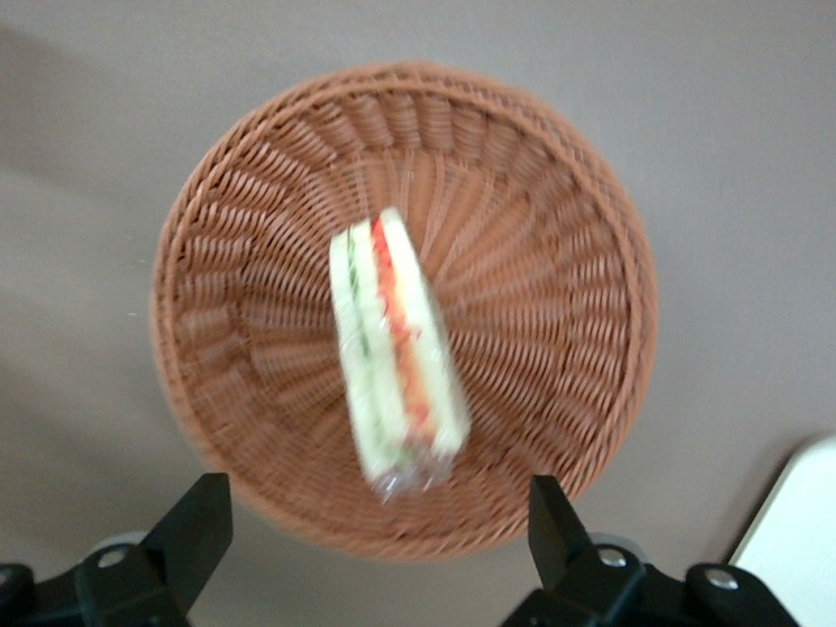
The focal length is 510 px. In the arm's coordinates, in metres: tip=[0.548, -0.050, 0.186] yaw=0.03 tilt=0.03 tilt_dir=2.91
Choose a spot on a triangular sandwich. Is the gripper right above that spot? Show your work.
Triangular sandwich: at (391, 353)
Going straight down, the gripper lands at: (398, 410)
Error right in the image ~ -0.004 m
Error up in the image ~ 0.022 m
Image right, in the arm's axes = (cos(yaw), sin(yaw)) = (cos(0.03), sin(0.03)) = (1.000, 0.030)
Image up, in the arm's axes = (-sin(yaw), cos(yaw)) = (-0.030, 1.000)
Move = error right * image right + error up * image up = -0.004 * (1.000, 0.030) + 0.022 * (-0.030, 1.000) = (-0.005, 0.022) m
Goal = tip + move = (0.548, -0.050) + (-0.005, 0.022) = (0.543, -0.028) m
Length of the move = sqrt((-0.005)**2 + 0.022**2) = 0.023 m
Lined up (within 0.02 m)? 0.023 >= 0.02, so no
